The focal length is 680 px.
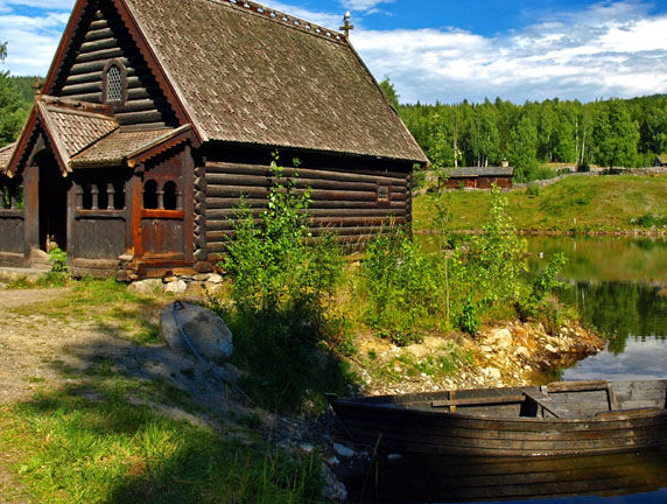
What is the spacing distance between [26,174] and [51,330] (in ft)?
27.0

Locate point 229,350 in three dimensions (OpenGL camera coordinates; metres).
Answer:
(-1.80, -1.71, -12.02)

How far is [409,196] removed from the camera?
2692 cm

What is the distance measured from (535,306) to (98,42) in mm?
14960

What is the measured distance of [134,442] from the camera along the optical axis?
7.96m

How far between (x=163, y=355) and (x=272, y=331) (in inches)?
81.3

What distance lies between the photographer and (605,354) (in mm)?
18411

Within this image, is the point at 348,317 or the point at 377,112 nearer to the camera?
the point at 348,317

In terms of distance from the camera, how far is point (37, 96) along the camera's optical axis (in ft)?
62.1

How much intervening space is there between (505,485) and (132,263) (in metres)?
10.6

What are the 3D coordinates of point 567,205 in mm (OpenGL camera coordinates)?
(25360, 4986, -71463)

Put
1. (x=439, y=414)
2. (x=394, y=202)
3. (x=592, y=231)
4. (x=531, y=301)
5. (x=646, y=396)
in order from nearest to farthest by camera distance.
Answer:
1. (x=439, y=414)
2. (x=646, y=396)
3. (x=531, y=301)
4. (x=394, y=202)
5. (x=592, y=231)

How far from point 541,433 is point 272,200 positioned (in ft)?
28.0

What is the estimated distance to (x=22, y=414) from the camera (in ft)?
28.0

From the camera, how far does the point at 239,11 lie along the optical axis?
24.6 meters

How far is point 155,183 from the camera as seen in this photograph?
19134 mm

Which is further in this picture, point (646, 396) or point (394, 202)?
point (394, 202)

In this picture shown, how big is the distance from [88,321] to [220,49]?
36.3 ft

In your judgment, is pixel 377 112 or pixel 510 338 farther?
pixel 377 112

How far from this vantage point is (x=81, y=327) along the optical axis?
1294cm

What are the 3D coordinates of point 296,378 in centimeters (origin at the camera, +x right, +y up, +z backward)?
(-64, -226, -1228)

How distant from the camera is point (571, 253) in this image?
150 ft

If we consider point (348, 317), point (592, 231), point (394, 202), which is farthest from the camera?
point (592, 231)
